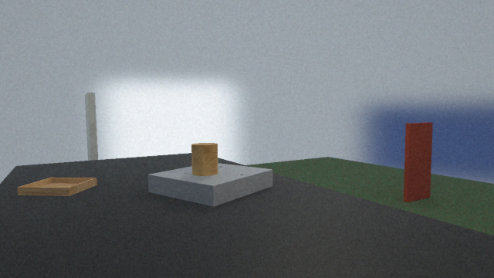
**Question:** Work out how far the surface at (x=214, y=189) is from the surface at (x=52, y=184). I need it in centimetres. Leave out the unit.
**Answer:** 34.6

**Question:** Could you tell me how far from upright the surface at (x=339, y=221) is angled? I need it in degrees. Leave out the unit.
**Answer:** 90

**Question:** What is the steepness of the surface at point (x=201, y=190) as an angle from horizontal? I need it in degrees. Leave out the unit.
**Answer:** 90

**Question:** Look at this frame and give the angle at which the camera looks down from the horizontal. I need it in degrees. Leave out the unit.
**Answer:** 5

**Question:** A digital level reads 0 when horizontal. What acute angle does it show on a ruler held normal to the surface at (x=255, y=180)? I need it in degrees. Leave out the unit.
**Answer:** 0

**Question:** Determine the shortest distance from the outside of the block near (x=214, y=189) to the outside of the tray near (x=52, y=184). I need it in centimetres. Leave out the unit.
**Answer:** 12.2

